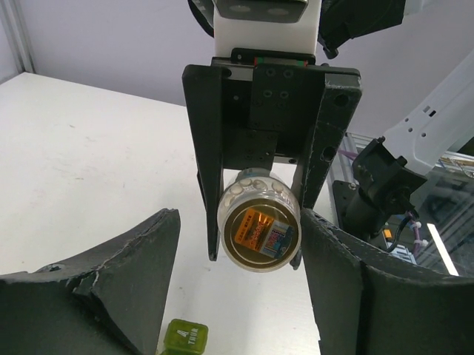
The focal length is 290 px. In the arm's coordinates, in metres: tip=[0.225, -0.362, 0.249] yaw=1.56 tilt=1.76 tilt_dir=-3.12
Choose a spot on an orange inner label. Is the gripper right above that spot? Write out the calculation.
Orange inner label: pixel (255, 225)
Where the gripper would land: (237, 215)
Error right in the image: about 0.008 m
Error up in the image: about -0.010 m
Image right, in the arm's axes = (cos(yaw), sin(yaw)) = (cos(1.56), sin(1.56)) = (0.011, 1.000)
Image up, in the arm's axes = (-sin(yaw), cos(yaw)) = (-1.000, 0.011)
Move = error right * image right + error up * image up = 0.008 * (0.011, 1.000) + (-0.010) * (-1.000, 0.011) = (0.010, 0.008) m
New position = tip + move = (0.225, -0.362) + (0.010, 0.008) = (0.235, -0.354) m
Distance to move = sqrt(0.010^2 + 0.008^2) = 0.013 m
Lined up (within 0.02 m)? 0.013 < 0.02, so yes
